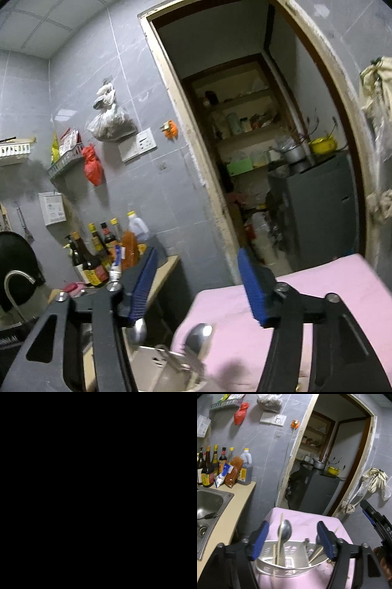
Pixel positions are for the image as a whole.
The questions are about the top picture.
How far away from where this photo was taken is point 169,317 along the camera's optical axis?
88.2 cm

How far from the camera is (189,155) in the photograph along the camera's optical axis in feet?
2.311

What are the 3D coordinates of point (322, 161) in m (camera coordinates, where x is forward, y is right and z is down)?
(0.951, 0.783, -0.227)

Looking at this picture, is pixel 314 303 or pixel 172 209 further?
pixel 172 209

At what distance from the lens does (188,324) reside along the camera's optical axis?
0.361m

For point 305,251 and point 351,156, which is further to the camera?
point 305,251

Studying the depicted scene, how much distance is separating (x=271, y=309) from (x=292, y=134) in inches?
77.22

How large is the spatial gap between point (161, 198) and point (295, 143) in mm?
1507

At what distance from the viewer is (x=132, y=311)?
0.069 metres

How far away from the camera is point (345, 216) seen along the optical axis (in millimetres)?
924

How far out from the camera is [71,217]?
2.809 ft

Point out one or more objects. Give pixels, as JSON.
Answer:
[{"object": "basket", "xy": [161, 371]}]

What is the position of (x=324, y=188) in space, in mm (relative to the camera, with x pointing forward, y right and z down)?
(922, 770, -58)

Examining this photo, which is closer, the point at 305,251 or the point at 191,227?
the point at 191,227

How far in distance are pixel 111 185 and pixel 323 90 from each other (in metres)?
1.402

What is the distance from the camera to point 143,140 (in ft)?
2.354

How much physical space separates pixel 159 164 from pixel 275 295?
0.708 m

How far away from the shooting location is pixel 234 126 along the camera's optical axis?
1.850 meters
